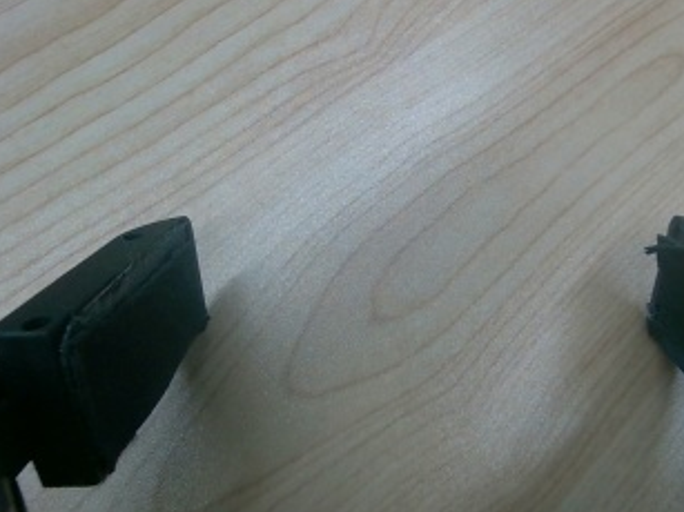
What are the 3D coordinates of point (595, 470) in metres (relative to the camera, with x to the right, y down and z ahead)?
(0.045, 0.038, 0.082)

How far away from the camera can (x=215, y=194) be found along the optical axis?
111 mm

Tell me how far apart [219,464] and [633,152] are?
0.361 ft

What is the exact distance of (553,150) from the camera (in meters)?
0.108

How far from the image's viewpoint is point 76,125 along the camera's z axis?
0.401 ft

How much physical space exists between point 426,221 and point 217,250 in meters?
0.045

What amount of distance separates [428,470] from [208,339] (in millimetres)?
49

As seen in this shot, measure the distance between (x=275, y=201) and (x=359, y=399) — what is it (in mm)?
47

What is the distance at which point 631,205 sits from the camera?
101 mm

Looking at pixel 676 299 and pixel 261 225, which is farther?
pixel 261 225

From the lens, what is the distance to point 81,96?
0.411 feet

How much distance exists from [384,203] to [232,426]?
0.054 meters

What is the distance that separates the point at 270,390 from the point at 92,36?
10.6cm

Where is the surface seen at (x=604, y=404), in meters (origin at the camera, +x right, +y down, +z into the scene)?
(0.049, 0.028, 0.086)

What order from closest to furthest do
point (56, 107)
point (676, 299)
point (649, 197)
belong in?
point (676, 299) → point (649, 197) → point (56, 107)

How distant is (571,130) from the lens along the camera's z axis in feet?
0.360

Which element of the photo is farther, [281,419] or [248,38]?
[248,38]

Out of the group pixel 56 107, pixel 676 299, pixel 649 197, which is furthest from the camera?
pixel 56 107

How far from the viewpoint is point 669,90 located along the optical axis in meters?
0.112

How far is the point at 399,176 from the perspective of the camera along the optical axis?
10.9 centimetres

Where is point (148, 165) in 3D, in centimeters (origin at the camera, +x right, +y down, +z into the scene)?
(-4.4, -2.1, 11.6)

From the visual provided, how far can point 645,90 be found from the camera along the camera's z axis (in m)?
0.112
